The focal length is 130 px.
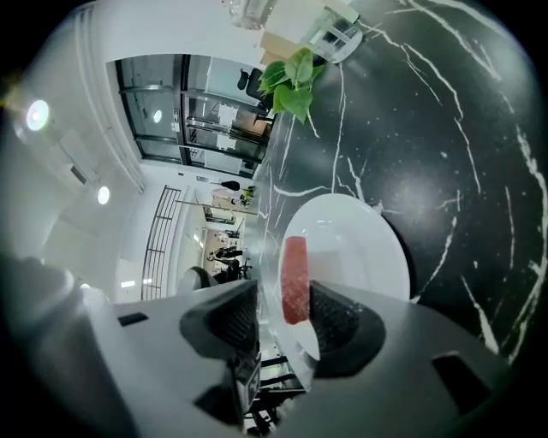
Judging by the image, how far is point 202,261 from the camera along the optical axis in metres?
4.58

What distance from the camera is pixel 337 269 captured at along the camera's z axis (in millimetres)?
96

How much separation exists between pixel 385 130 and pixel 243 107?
12.038 feet

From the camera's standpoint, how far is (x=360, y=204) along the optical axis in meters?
0.08

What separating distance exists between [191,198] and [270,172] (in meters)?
5.18

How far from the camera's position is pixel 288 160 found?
238 mm

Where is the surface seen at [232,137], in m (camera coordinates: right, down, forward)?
(-1.316, -2.308, 3.224)

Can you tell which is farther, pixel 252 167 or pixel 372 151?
pixel 252 167

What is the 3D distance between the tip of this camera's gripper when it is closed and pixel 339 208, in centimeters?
8.3

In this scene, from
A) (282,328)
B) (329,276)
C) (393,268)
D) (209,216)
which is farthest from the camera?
(209,216)

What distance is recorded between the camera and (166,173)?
360.4 cm

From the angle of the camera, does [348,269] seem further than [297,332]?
No

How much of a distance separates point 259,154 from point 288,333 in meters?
4.35

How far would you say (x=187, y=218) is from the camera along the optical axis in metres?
4.22

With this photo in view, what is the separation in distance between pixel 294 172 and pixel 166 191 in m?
5.85

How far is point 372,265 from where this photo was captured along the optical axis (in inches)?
2.71

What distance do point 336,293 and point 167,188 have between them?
5996 mm

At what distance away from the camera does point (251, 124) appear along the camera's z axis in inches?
115.39

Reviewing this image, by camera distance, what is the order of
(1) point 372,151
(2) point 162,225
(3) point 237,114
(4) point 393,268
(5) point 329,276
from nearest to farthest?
1. (4) point 393,268
2. (1) point 372,151
3. (5) point 329,276
4. (3) point 237,114
5. (2) point 162,225

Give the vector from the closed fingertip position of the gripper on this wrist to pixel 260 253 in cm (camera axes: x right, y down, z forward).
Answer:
(-3.8, 3.7, 21.1)

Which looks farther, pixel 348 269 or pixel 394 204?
pixel 348 269

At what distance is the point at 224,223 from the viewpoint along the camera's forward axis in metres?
5.14

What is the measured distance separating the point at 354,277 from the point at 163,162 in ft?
18.37

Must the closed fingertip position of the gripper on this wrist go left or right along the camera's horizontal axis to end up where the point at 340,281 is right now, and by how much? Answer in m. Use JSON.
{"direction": "right", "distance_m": 0.056}

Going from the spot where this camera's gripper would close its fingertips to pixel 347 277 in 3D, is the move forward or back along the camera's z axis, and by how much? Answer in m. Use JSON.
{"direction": "back", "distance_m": 0.020}

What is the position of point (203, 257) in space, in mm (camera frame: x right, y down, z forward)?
(-2997, 1559, 4615)

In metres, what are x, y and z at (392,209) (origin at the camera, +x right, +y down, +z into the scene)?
(0.072, -0.006, 0.067)
